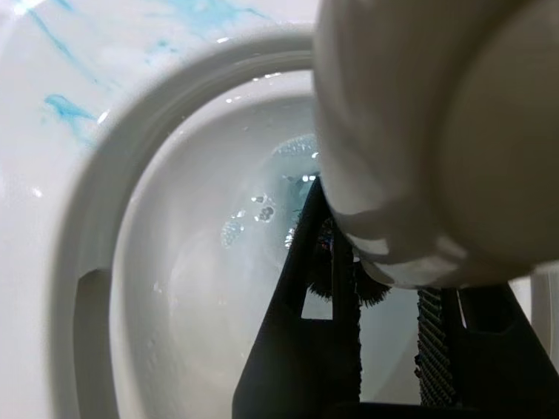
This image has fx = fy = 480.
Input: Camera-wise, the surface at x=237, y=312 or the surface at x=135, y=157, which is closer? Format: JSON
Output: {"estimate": "surface at x=135, y=157"}
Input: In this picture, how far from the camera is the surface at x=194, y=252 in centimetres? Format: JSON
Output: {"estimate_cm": 39.0}
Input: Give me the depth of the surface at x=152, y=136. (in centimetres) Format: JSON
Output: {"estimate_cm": 30.8}
